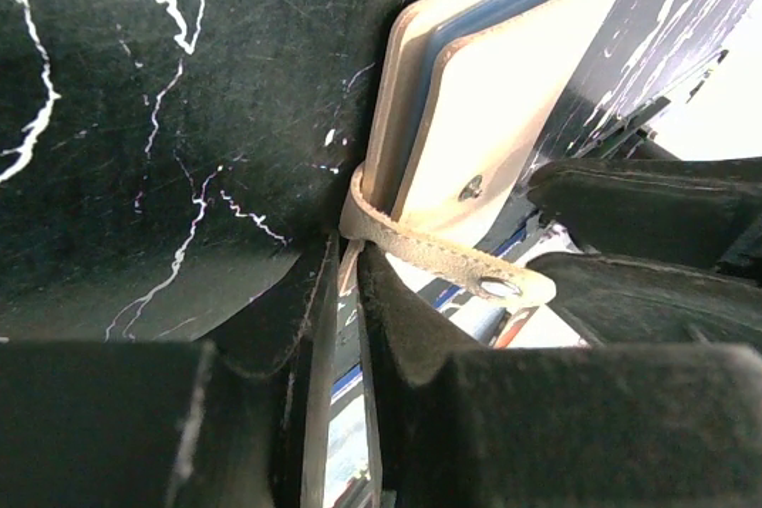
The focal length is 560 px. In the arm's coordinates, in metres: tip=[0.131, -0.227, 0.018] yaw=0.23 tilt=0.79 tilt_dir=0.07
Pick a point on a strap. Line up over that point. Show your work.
Strap: at (496, 281)
Going straight down, the gripper lands at: (333, 234)
Offset right in the image ≈ 0.012 m
Offset up in the image ≈ 0.017 m, after correcting for the viewing angle (in raw pixels, the point is below the landing spot)
Image right, in the arm's axes = (cos(yaw), sin(yaw)) = (cos(0.23), sin(0.23)) = (0.974, 0.228)
Image up, in the arm's axes = (-sin(yaw), cos(yaw)) = (-0.228, 0.974)
Move = offset right · image right + offset up · image up = 0.012 · (0.974, 0.228) + 0.017 · (-0.228, 0.974) = (0.008, 0.019) m
Goal = tip + move = (0.131, -0.227) + (0.008, 0.019) = (0.139, -0.208) m
Length of the move = √(0.008² + 0.019²) = 0.021 m
Lined up before moving (within 0.02 m)? 0.021 ≥ 0.02, so no
